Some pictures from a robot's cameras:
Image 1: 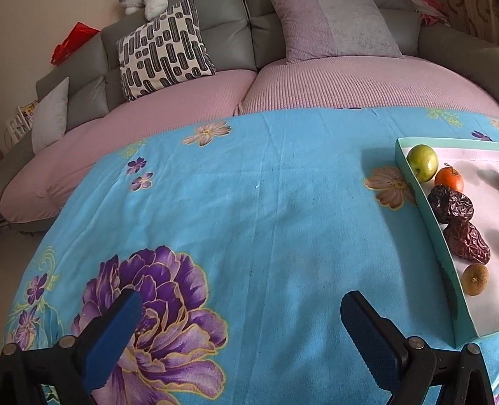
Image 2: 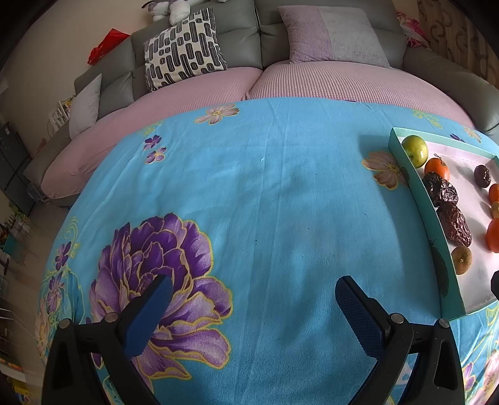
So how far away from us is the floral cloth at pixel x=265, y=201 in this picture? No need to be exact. 0.19m
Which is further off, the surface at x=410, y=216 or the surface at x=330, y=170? the surface at x=330, y=170
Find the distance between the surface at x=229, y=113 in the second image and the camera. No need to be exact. 0.34m
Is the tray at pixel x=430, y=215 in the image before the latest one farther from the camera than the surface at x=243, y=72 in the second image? no
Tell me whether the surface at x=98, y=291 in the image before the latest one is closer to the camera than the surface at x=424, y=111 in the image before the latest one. yes
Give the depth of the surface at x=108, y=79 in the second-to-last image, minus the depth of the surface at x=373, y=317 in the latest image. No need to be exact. 0.93m
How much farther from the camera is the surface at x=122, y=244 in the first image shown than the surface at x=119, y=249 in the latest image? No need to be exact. 0.07m
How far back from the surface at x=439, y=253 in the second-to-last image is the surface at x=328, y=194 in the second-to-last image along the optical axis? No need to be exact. 0.09m
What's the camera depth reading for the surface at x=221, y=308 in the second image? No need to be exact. 0.13m
